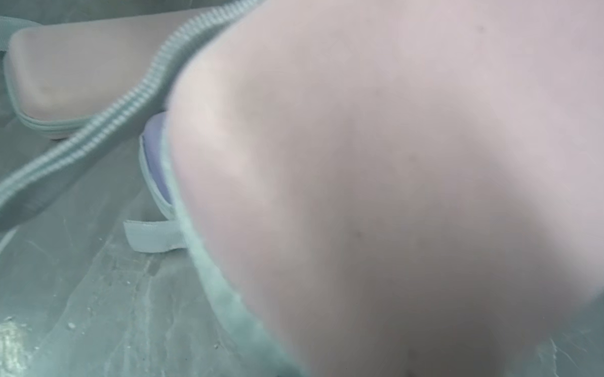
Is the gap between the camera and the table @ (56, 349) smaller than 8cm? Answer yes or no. no
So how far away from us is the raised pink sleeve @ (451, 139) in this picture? ~5.5cm
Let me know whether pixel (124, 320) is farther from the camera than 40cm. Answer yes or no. no
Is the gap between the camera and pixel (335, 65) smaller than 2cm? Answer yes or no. no
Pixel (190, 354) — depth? ~20.8cm
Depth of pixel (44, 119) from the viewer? ~21.4cm
